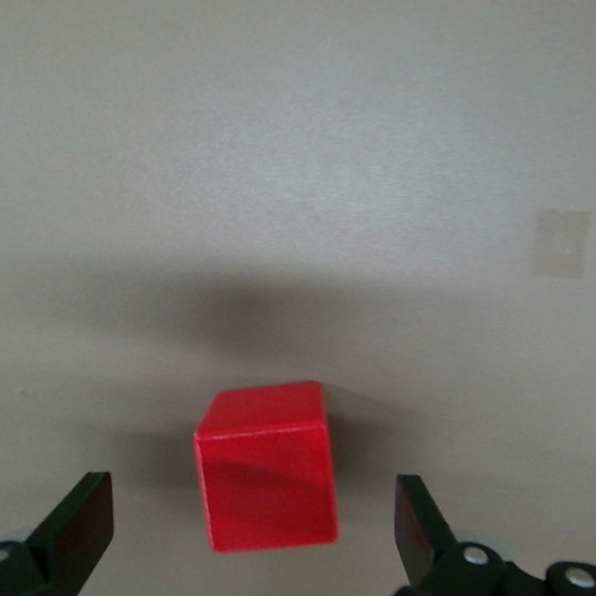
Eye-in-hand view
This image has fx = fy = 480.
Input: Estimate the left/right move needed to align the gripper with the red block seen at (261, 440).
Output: right: 0.2 cm
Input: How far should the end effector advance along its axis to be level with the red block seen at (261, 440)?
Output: 0.5 cm
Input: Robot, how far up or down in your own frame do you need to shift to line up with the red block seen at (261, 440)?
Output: up: 1.4 cm
